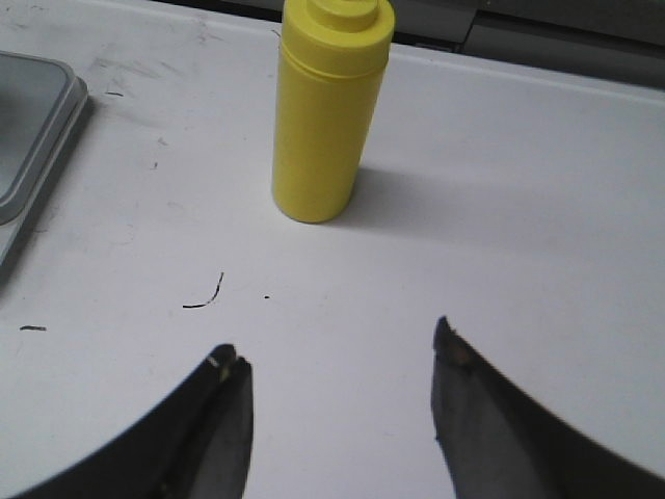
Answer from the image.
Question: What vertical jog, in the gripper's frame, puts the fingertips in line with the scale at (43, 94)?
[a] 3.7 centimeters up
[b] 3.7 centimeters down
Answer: a

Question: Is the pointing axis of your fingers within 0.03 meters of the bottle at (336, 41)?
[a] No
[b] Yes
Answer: a

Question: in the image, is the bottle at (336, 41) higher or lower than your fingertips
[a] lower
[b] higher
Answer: b

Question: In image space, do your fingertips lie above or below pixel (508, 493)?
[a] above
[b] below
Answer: a

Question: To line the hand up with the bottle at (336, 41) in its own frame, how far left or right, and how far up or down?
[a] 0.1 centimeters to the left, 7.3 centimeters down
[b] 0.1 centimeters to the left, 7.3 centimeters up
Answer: b

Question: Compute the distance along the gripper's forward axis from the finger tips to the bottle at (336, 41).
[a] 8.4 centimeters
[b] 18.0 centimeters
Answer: b

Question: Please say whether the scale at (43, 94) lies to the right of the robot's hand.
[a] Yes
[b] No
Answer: b

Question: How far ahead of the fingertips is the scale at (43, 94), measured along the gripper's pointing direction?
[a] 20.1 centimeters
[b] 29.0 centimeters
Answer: b

